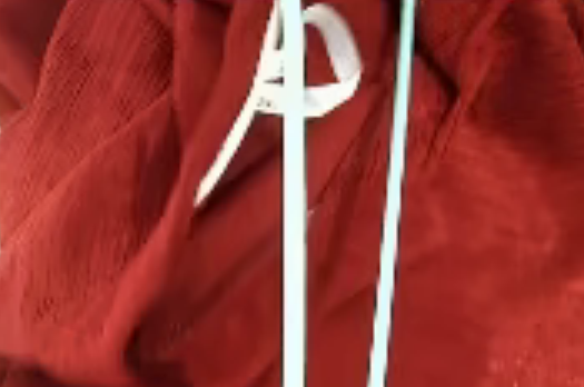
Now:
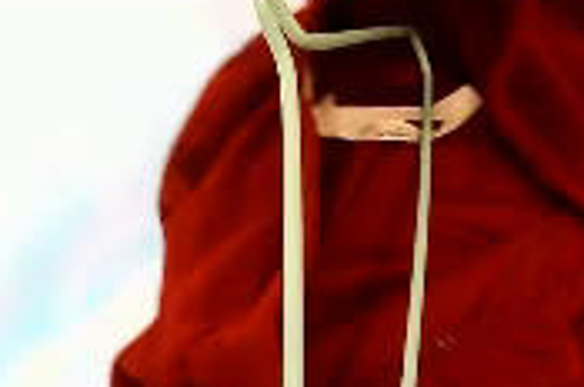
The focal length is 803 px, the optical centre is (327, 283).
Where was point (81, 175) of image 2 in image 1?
out of view
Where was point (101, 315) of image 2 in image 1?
out of view
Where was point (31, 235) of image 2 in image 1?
out of view
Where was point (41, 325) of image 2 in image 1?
out of view
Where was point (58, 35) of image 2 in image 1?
out of view
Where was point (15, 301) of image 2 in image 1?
out of view
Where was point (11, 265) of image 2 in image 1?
out of view
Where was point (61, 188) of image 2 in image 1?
out of view
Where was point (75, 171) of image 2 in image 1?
out of view
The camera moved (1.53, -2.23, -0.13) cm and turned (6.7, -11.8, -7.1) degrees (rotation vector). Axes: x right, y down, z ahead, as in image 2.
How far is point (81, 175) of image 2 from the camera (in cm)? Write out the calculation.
In image 1: out of view, so can't triangulate
Depth ~ 37.9 cm
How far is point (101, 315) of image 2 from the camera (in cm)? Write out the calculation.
In image 1: out of view, so can't triangulate
Depth ~ 34.5 cm
